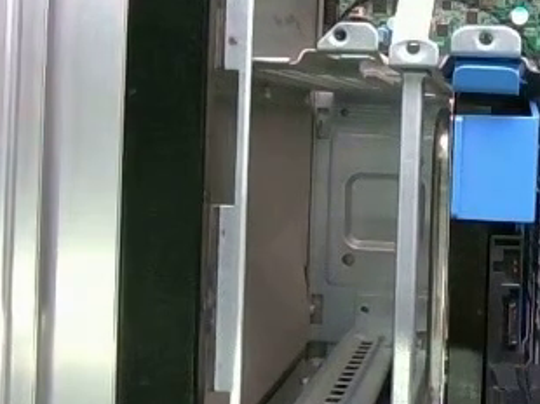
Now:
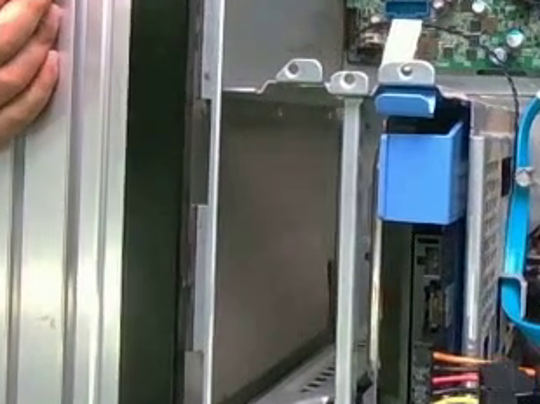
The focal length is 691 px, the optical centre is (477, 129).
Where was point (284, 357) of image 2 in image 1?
[272, 383]
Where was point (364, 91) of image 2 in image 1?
[433, 62]
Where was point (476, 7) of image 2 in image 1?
out of view
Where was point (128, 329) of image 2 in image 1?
[128, 369]
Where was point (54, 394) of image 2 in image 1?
out of view
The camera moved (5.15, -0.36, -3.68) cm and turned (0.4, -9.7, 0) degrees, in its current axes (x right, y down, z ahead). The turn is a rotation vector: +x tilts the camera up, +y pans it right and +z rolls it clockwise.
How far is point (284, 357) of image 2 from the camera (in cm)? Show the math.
In image 1: (272, 383)
Lens distortion: small
With the camera's turn undone = (272, 383) rotated by (-0.4, 9.7, 0) degrees = (394, 380)
Parallax in x = 394 − 284 = 110 px
Pixels from centre = 394 − 477 = -83 px
Depth = (focal length × move right − pixels from centre × move ahead) ÷ parallax = (691 × 5.15 − (-83) × (-3.68)) ÷ 110 = (3558.65 − 305.44) ÷ 110 = 3253.21 ÷ 110 = 29.6 cm
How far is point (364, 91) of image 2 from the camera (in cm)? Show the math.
In image 1: (433, 62)
Lens distortion: small
With the camera's turn undone = (433, 62) rotated by (-0.4, 9.7, 0) degrees = (550, 67)
Parallax in x = 550 − 364 = 186 px
Pixels from centre = 550 − 477 = 73 px
Depth = (focal length × move right − pixels from centre × move ahead) ÷ parallax = (691 × 5.15 − 73 × (-3.68)) ÷ 186 = (3558.65 − (-268.64)) ÷ 186 = 3827.29 ÷ 186 = 20.6 cm
